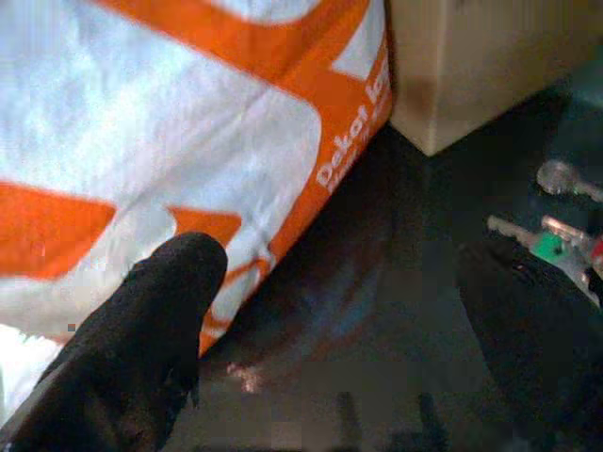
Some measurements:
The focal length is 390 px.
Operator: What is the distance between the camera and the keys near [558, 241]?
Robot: Its depth is about 24.3 cm.
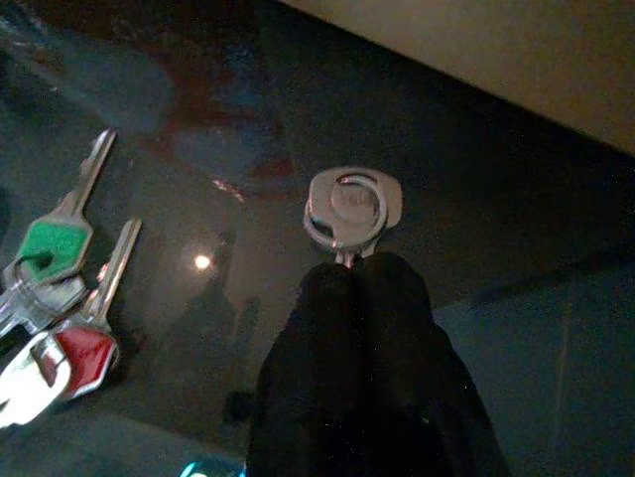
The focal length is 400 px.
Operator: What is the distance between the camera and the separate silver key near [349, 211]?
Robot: Its depth is about 11.6 cm.
